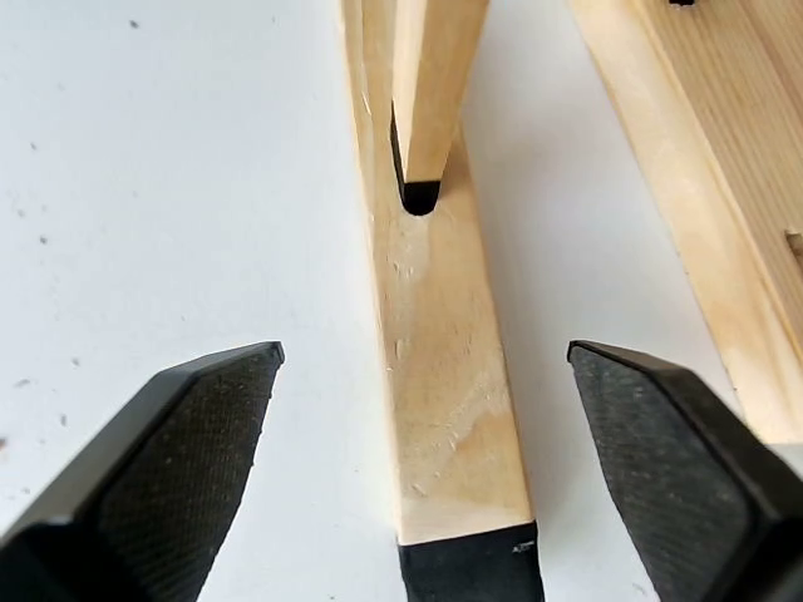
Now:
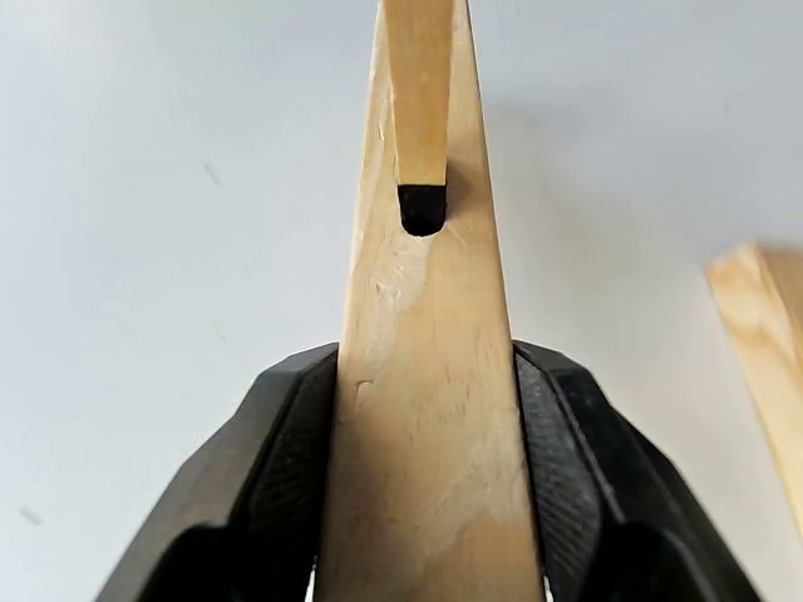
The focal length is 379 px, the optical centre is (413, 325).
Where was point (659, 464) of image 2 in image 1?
on the gripper
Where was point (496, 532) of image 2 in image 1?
moved
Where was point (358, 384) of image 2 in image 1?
moved
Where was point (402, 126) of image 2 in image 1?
moved
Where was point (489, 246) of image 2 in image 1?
moved
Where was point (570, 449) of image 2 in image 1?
on the gripper
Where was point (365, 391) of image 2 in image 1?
moved
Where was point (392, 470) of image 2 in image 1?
moved
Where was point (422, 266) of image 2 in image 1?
moved
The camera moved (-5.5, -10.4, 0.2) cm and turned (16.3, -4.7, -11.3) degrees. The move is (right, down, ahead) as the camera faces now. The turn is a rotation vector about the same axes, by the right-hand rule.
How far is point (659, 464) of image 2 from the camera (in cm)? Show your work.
In image 1: it moves with the camera, so can't triangulate
Depth by eye ≈ 5.7 cm
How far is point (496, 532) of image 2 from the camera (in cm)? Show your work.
In image 1: it moved, so can't triangulate
Depth by eye ≈ 6.8 cm
